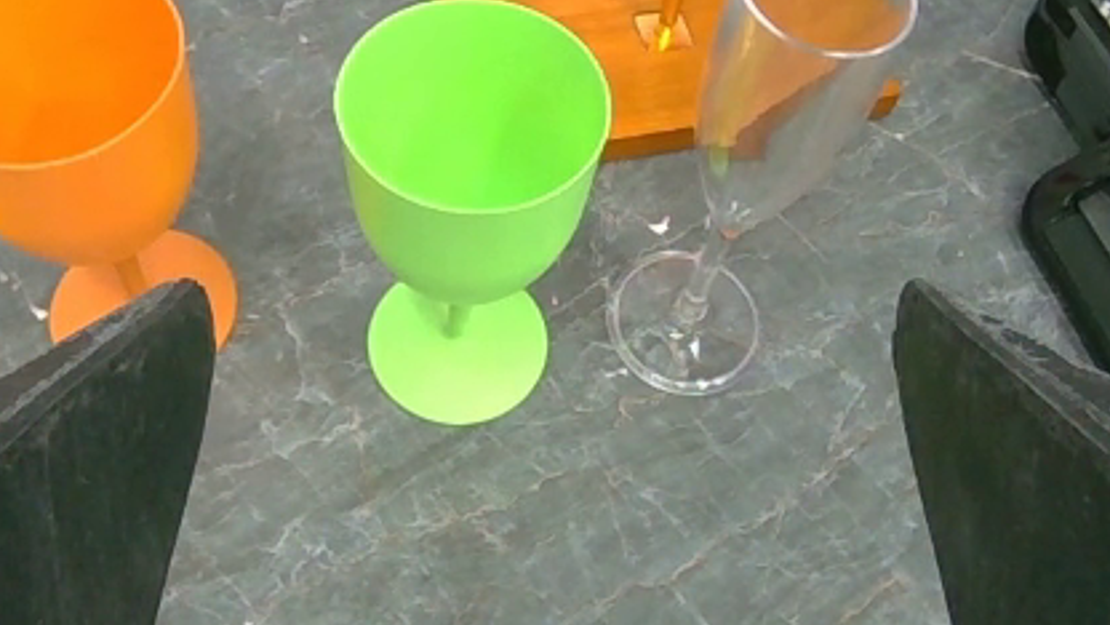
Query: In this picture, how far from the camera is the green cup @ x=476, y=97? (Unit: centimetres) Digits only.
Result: 39.8
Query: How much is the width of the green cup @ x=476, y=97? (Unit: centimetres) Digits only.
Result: 7.2
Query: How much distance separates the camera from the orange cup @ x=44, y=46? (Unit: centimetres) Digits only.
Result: 38.5
